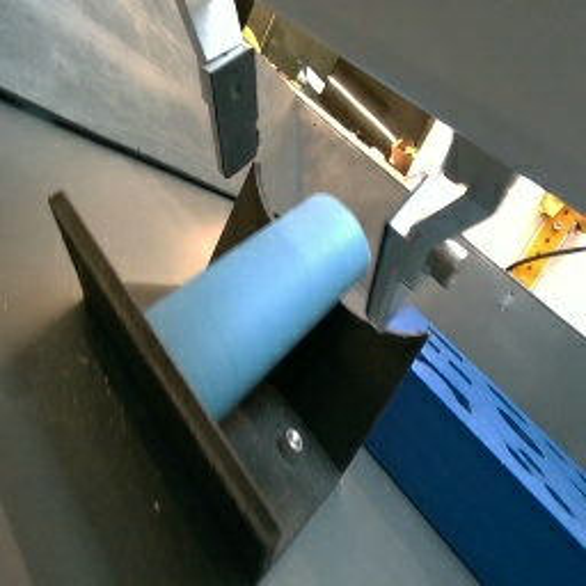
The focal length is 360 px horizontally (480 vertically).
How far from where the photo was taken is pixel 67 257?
0.572 feet

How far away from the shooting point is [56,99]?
27.5 centimetres

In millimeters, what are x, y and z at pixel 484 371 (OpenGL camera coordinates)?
(289, -87, -518)

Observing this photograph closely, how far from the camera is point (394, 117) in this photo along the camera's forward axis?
410.8 cm

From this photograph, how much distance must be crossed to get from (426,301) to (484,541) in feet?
1.28

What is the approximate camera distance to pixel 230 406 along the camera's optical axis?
0.13m

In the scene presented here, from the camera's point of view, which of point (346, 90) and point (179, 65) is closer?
point (179, 65)

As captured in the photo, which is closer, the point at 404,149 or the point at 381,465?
the point at 381,465

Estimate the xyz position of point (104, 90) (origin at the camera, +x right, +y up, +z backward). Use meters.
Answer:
(-0.161, 0.135, -0.313)

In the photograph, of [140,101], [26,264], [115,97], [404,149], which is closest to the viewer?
[26,264]

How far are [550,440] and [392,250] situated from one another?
0.36 metres

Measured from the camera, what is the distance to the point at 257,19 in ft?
13.92

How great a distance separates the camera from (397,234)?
10.5cm

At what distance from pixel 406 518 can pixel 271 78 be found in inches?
21.47

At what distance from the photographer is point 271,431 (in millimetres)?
167

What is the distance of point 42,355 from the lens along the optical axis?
127 millimetres

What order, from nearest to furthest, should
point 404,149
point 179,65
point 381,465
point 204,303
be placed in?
point 204,303 → point 381,465 → point 179,65 → point 404,149

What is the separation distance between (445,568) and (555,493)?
90 millimetres

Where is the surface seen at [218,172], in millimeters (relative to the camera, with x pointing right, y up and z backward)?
(-84, 112, -443)

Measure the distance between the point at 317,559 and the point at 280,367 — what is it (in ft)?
0.25

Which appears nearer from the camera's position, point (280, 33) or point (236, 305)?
point (236, 305)

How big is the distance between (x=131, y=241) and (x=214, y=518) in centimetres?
15.1

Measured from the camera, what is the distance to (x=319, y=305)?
0.502 feet
